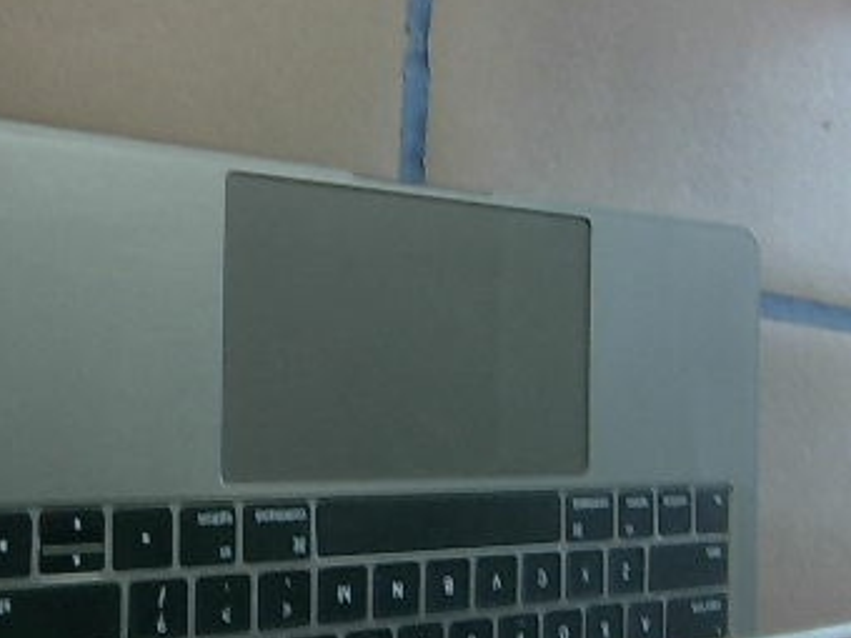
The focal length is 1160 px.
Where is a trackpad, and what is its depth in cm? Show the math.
Location: (409, 326)
Opposite edges: (406, 193), (406, 479)
Size in pixels = 479 - 193 = 286 px
Actual size: about 8.5 cm
Distance = focal length * actual size / size in pixels = 1160 * 8.5 / 286 = 34.5 cm
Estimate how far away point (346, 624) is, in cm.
33.5
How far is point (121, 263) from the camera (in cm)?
30.1
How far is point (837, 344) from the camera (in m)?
0.467
